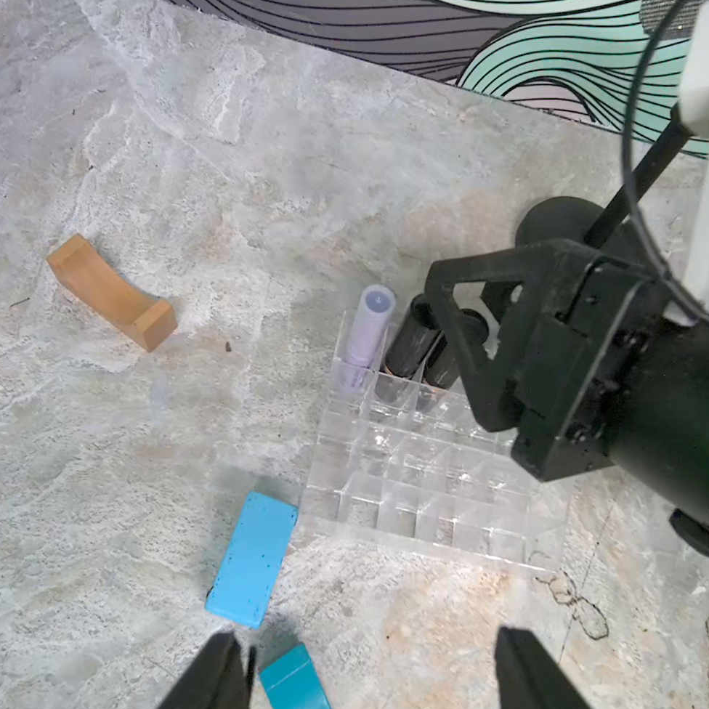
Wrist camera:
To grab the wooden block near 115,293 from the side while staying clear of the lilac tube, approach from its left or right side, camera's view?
Left.
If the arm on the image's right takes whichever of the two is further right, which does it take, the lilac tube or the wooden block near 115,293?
The lilac tube.
